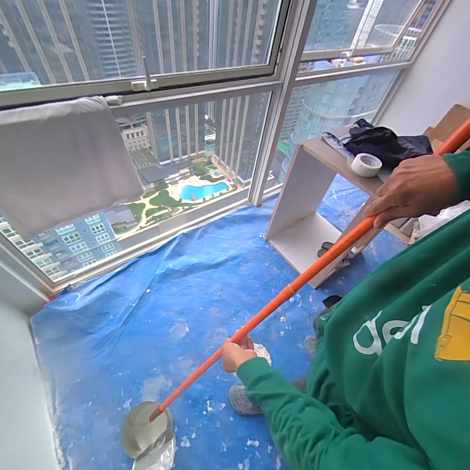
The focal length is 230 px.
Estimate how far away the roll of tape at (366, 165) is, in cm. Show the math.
Endpoints: (354, 158), (377, 172)
Actual size ≈ 13.0 cm
Size in the image = sqrt((377 - 354)^2 + (172 - 158)^2) = 27 px
Distance from the camera = focal length * actual size / size in the image = 230 * 13.0 / 27 = 110.7 cm
